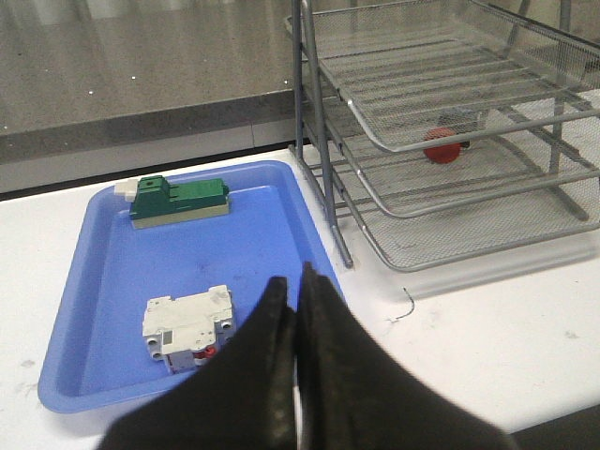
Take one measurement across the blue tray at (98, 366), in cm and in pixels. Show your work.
Real span ≈ 25.8 cm
Opposite edges: (59, 308), (321, 246)
Span in pixels = √((321 − 59)² + (308 − 246)²) = 269 px
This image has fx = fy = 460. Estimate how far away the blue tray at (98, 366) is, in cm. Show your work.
Distance = focal length × real span ÷ span in pixels = 460 × 25.8 ÷ 269 = 44.1 cm
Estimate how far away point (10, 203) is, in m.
0.644
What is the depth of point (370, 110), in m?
0.451
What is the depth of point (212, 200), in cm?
57.0
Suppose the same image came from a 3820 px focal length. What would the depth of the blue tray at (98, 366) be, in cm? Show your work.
Distance = focal length × real span ÷ span in pixels = 3820 × 25.8 ÷ 269 = 366.4 cm
